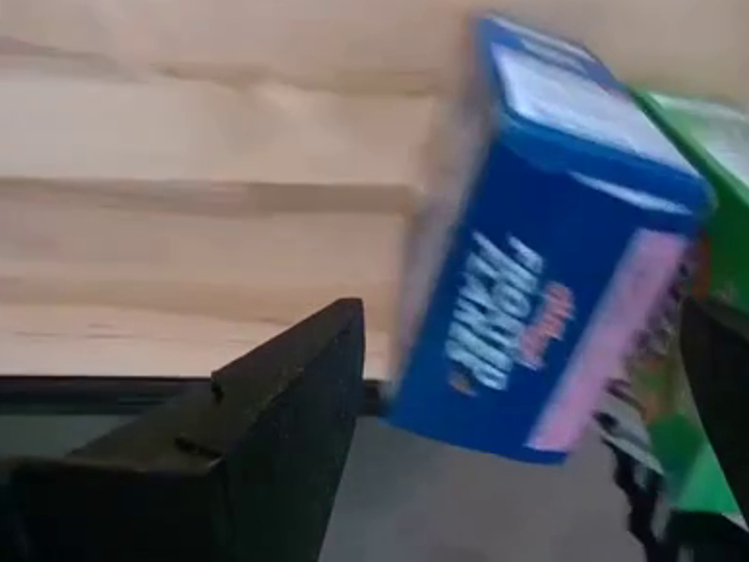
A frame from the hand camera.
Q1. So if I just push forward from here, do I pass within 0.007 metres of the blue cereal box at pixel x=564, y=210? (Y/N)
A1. N.

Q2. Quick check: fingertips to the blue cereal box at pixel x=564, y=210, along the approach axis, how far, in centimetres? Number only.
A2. 1.5

